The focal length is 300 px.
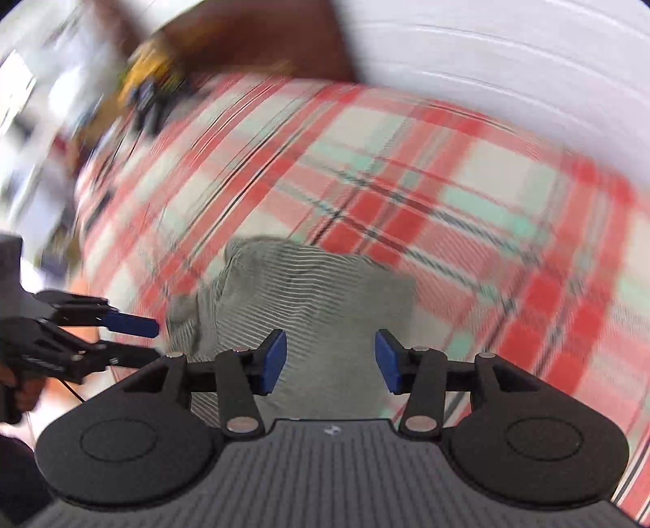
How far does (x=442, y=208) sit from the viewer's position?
278 millimetres

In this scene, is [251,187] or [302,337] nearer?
[302,337]

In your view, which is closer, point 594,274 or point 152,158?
point 594,274

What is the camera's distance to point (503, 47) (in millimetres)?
234

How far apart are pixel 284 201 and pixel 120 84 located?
1.290 metres

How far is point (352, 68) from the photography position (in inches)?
16.51

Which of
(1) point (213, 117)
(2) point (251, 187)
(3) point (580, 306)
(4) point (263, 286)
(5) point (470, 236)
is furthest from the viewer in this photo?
(1) point (213, 117)

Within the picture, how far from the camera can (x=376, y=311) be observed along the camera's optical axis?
259 millimetres

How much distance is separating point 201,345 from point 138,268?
21.7cm

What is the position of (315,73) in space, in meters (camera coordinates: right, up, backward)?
(-0.035, 0.353, -0.471)

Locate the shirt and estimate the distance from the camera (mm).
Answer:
[293, 293], 297 mm

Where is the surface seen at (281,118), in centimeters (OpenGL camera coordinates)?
(-8.5, 24.3, -44.7)

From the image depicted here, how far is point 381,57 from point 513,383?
45.8 cm

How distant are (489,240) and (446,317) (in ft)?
0.265

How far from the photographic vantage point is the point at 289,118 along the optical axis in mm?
439

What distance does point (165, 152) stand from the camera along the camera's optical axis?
1.886ft

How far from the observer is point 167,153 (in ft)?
1.866

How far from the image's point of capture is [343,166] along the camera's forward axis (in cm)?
35.0
